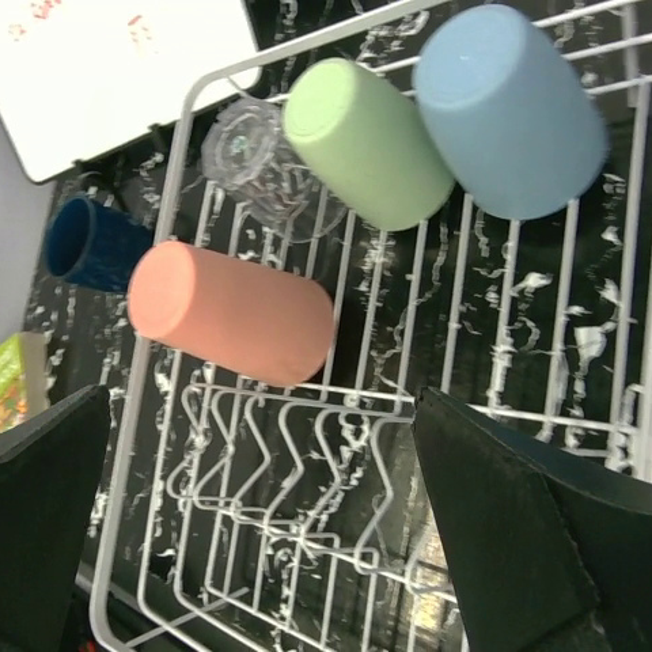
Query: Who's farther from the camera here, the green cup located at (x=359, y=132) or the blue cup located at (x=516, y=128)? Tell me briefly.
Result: The green cup is more distant.
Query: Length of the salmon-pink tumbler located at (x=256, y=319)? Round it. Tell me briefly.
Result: It's about 14 cm long.
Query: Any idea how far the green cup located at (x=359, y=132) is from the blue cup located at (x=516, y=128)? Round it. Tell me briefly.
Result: I get 8 cm.
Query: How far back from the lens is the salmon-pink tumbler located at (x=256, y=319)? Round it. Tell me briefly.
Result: It's 33 cm away.
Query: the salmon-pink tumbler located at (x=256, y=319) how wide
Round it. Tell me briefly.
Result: I'd put it at 7 cm.
